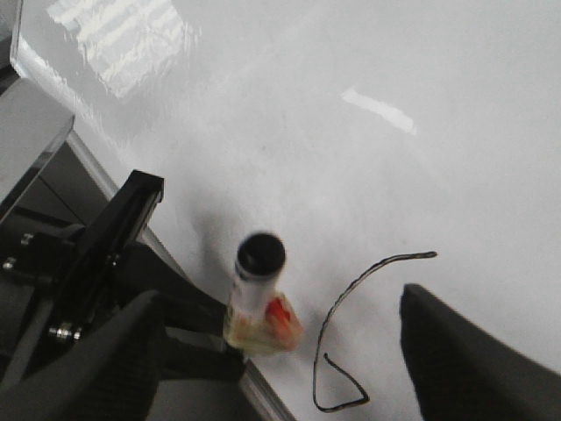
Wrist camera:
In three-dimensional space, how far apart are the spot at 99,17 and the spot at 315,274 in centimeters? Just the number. 36.9
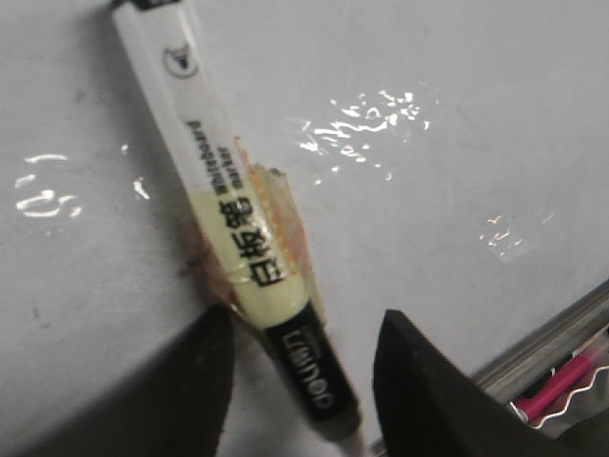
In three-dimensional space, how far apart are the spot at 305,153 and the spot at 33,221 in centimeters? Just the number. 6.9
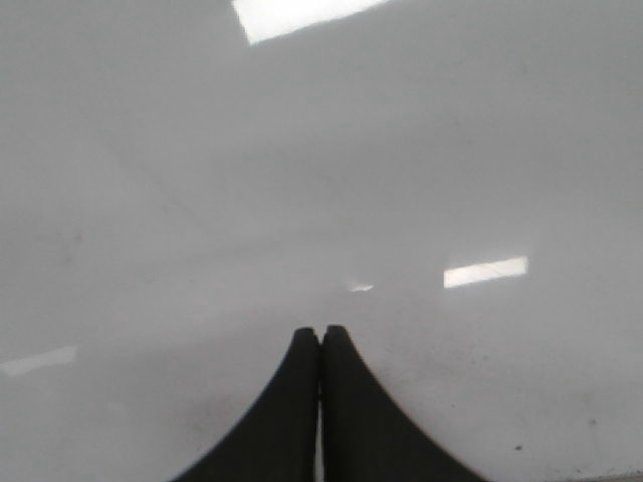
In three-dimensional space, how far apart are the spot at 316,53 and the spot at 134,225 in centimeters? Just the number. 9.1
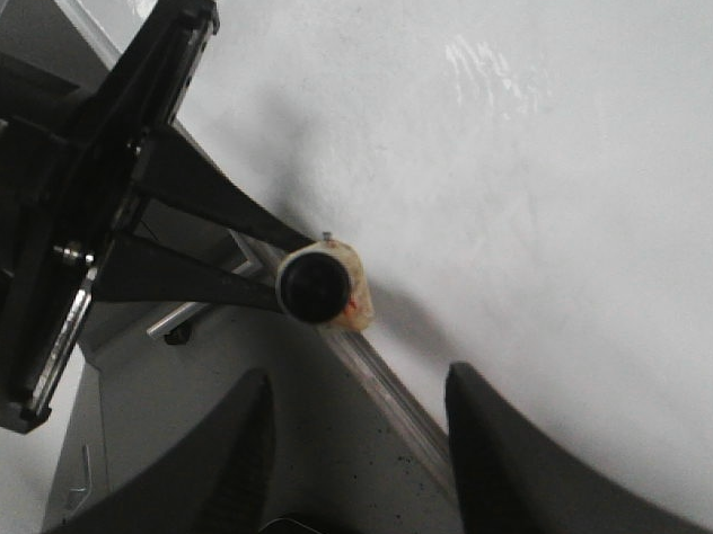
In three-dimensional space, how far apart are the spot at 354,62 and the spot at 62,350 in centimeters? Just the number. 17.5
